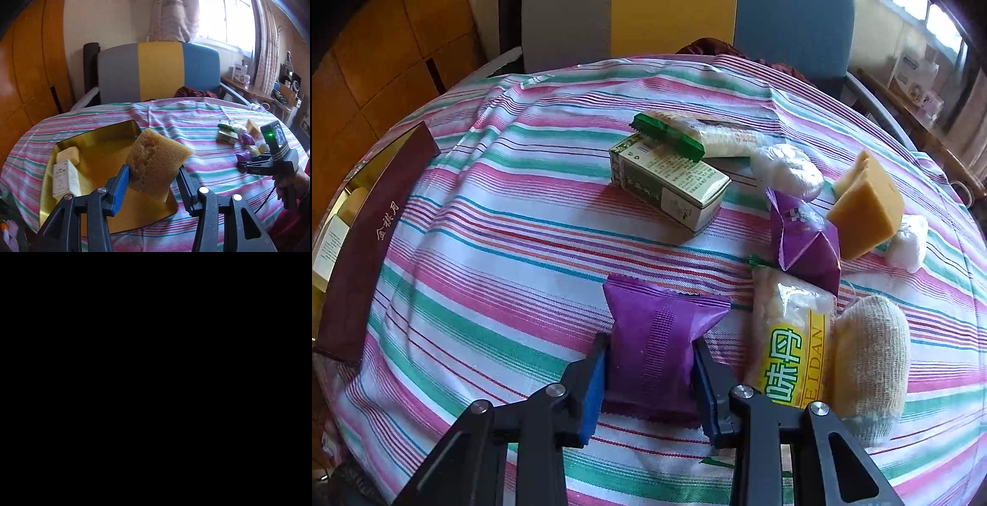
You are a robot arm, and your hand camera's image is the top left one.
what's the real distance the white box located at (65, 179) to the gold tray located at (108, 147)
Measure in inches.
Approx. 6.4 in.

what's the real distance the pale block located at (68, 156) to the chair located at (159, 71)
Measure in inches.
Approx. 34.9 in.

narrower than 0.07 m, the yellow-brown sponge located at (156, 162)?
Yes.

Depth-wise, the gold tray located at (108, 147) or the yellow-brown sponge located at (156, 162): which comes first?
The yellow-brown sponge.

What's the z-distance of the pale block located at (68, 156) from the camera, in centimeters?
Approx. 26.5 cm.

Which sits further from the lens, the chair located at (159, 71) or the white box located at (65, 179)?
The chair.

